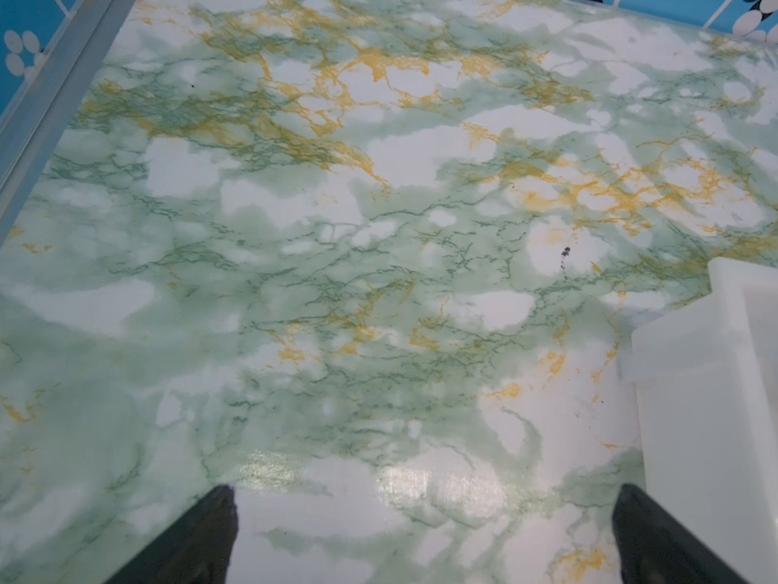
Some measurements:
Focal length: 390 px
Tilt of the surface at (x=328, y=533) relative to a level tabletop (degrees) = 0
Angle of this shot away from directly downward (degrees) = 22
